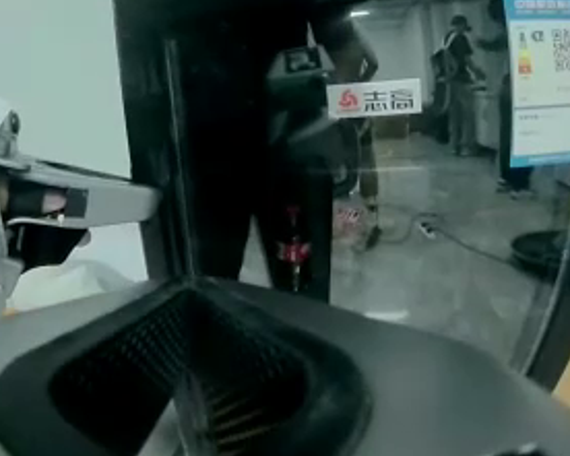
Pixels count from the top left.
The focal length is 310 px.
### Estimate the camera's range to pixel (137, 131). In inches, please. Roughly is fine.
Roughly 8 in

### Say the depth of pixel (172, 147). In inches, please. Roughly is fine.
Roughly 9 in

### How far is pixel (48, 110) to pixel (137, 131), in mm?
Roughly 1323 mm

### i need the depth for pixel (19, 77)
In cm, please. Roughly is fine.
Roughly 99 cm

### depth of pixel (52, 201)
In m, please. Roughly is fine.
Roughly 0.16 m

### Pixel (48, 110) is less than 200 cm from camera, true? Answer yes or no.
Yes

